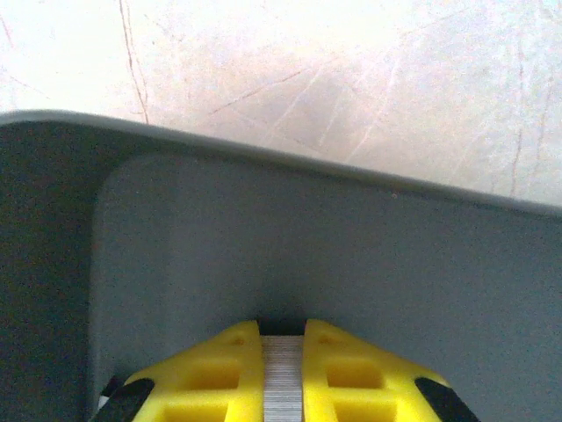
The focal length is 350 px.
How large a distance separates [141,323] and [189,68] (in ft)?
0.220

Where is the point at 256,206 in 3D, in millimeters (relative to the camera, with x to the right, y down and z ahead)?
(-5, -1, 83)

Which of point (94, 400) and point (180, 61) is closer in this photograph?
point (180, 61)

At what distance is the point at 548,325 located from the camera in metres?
0.090

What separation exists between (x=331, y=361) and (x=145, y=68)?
76mm

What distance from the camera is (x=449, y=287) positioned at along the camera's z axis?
87 millimetres

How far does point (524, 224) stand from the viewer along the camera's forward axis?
84 mm

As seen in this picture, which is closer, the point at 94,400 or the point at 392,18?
the point at 392,18

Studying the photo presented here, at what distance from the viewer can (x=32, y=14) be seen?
0.252 ft

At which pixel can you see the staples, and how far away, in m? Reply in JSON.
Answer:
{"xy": [282, 387], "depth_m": 0.087}

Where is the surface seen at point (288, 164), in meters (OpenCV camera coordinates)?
(0.003, -0.011, 0.081)

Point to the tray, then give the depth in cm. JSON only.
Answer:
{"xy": [368, 255], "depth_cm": 8.5}

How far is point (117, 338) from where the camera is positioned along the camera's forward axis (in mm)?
94

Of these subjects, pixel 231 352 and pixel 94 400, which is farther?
pixel 94 400

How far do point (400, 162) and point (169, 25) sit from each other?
2.45 inches

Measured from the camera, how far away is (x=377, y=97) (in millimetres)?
80

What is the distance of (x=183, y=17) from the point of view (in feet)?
0.250

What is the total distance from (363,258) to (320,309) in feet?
0.058

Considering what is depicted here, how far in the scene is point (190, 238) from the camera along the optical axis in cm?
8.7
